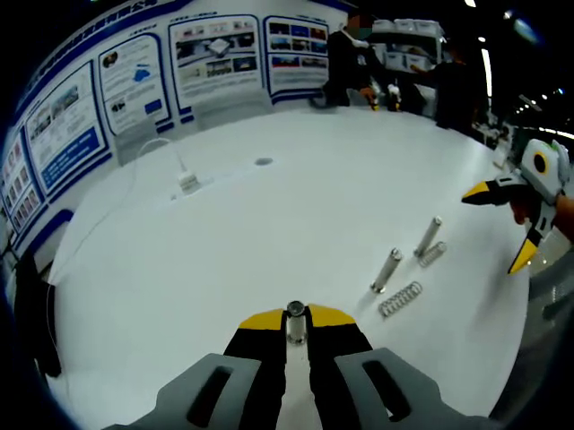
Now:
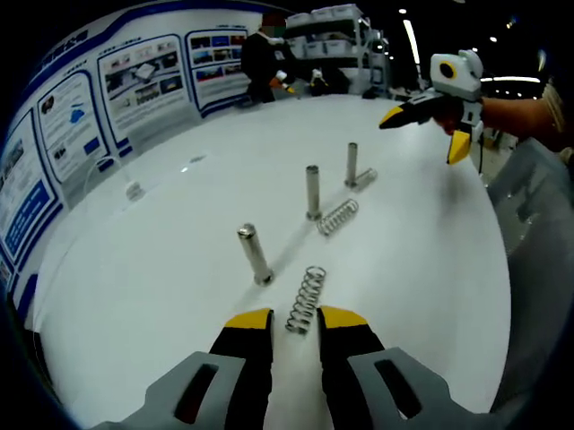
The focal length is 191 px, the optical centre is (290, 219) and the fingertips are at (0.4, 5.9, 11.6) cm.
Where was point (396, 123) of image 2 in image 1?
[478, 200]
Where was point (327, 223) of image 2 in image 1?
[389, 306]
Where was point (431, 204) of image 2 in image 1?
[482, 288]
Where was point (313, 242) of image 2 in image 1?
[370, 317]
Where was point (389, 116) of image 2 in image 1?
[474, 193]
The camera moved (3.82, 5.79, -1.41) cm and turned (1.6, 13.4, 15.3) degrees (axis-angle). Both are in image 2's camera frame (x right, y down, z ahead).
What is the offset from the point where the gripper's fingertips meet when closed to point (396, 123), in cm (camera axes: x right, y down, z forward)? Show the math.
Same point in image 1: (478, 200)
Lens distortion: large, but it mostly cancels out here
Without the rotation = (478, 200) rotated by (-1.6, -13.4, -15.3) degrees = (397, 173)
Shift in y = 173 - 123 = 50 px
Pixels from centre = 173 - 219 = -46 px
Depth = (focal length · move down - pixels from centre · move ahead) / shift = (191 · 5.79 - (-46) · (-1.41)) / 50 = (1105.89 - 64.86) / 50 = 1041.03 / 50 = 20.8 cm
Right of the camera ≈ 14.6 cm
Down from the camera ≈ -13.3 cm
Offset = (right, down, depth) - fingertips = (14.6, -13.3, 20.8) - (0.4, 5.9, 11.6) = (14.2, -19.2, 9.2) cm
Between the fingers? no
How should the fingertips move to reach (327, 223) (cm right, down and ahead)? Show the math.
Same point in image 1: (389, 306)
Lens distortion: too large to triangulate
Depth ≈ 19.0 cm
Right of the camera = (x - centre x) · depth / focal length = (327 - 290) · 19.0 / 191 = 3.7 cm
Down from the camera = (y - centre y) · depth / focal length = (223 - 219) · 19.0 / 191 = 0.4 cm
Offset = (right, down, depth) - fingertips = (3.7, 0.4, 19.0) - (0.4, 5.9, 11.6) = (3.3, -5.5, 7.4) cm
Between the fingers? no
